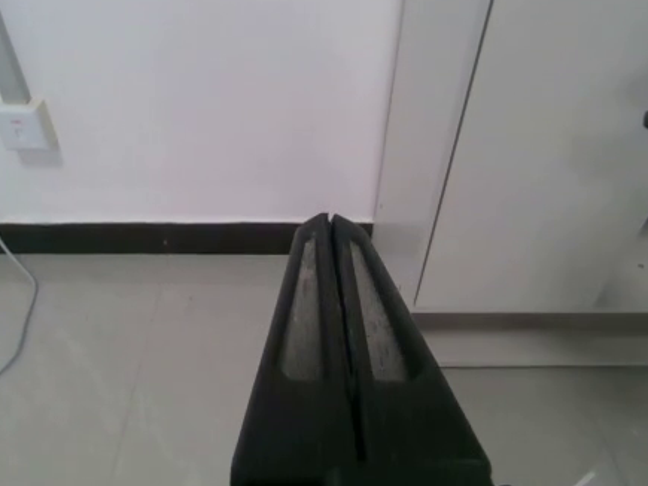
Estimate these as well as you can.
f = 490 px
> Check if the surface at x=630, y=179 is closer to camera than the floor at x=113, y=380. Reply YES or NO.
YES.
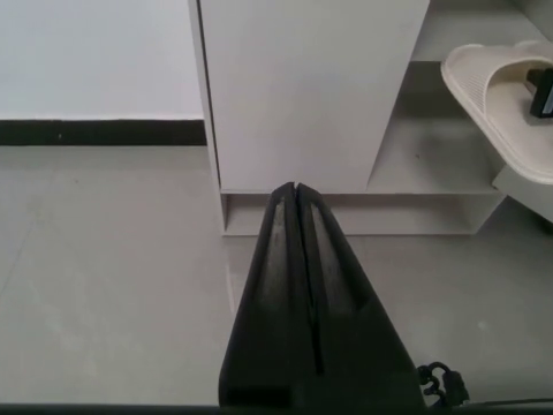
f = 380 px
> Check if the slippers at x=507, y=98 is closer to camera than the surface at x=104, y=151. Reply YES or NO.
YES.
